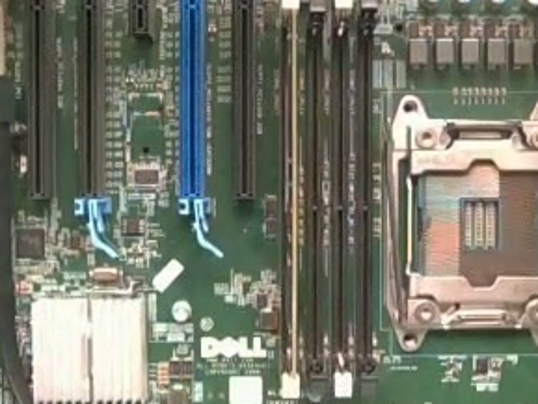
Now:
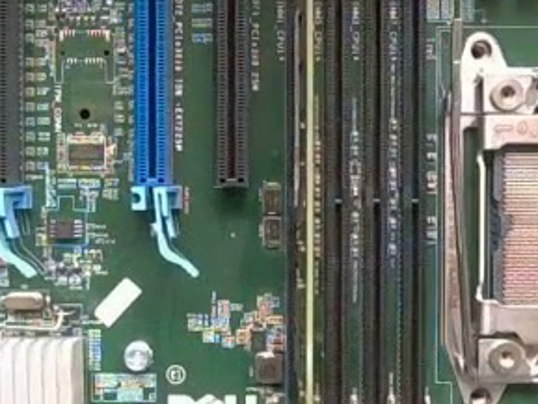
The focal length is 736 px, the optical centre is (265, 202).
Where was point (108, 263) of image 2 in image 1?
[161, 249]
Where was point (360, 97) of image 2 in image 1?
[329, 139]
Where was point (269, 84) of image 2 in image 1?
[268, 130]
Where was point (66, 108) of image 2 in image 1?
[133, 146]
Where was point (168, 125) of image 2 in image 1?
[202, 158]
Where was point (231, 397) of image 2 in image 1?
[243, 339]
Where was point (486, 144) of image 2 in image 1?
[413, 170]
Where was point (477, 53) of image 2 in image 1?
[407, 109]
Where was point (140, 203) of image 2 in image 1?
[185, 210]
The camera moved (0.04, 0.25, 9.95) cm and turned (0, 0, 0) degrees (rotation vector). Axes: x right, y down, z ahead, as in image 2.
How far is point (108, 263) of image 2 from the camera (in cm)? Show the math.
Match in image 1: (161, 249)
Lens distortion: small
Corrected for the turn = (161, 249) rotated by (0, 0, 0) degrees = (161, 249)
Disparity in x = 161 - 108 = 53 px
Pixels from centre = 161 - 265 = -104 px
Depth = (focal length * move right - pixels from centre * move ahead) / disparity = (736 * 0.04 - (-104) * 9.95) / 53 = (29.44 - (-1034.8)) / 53 = 1064.24 / 53 = 20.1 cm
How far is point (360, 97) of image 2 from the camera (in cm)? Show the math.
Match in image 1: (329, 139)
Lens distortion: small
Corrected for the turn = (329, 139) rotated by (0, 0, 0) degrees = (329, 139)
Disparity in y = 139 - 97 = 42 px
Pixels from centre = 139 - 202 = -63 px
Depth = (focal length * move down - pixels from centre * move ahead) / disparity = (736 * 0.25 - (-63) * 9.95) / 42 = (184 - (-626.85)) / 42 = 810.85 / 42 = 19.3 cm
